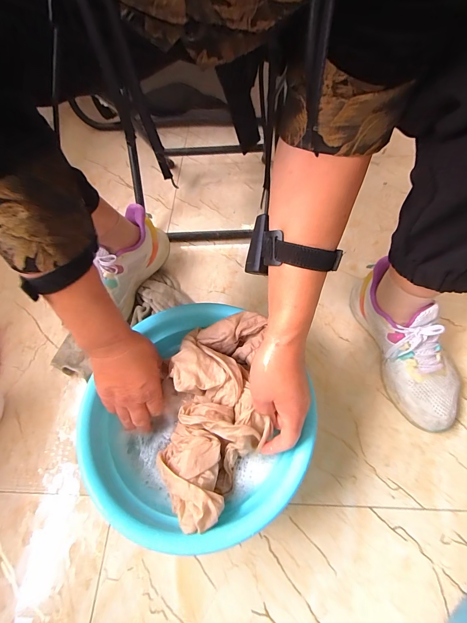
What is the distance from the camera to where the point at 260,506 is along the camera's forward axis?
322mm

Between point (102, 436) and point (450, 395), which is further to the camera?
point (450, 395)

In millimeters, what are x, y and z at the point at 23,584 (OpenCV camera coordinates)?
(-282, 368, 398)

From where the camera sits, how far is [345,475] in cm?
43.5

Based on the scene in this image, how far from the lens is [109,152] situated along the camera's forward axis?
0.910 metres

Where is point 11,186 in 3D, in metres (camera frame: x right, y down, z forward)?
(-0.170, -0.096, 0.227)

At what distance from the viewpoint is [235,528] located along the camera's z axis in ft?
1.027

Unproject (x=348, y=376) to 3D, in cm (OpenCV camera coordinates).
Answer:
(19.6, 11.1, 50.3)

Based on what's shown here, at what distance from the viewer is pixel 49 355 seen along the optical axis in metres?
0.558

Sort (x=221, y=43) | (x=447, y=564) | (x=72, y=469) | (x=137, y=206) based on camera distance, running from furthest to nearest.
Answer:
1. (x=137, y=206)
2. (x=72, y=469)
3. (x=447, y=564)
4. (x=221, y=43)

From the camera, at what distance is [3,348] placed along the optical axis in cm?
57.2

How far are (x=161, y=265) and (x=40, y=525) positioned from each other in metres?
0.471

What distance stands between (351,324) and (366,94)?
40.3 centimetres

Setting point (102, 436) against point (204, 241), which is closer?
point (102, 436)

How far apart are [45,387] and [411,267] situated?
1.979 ft

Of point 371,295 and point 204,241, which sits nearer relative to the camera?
point 371,295

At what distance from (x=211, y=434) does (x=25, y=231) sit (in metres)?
0.299

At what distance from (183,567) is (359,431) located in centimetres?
31.3

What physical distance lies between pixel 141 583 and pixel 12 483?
0.821 feet

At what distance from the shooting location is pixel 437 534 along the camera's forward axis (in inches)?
15.72

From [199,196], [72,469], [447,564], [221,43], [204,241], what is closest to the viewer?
[221,43]

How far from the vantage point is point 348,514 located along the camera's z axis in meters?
0.411

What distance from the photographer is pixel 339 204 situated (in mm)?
269
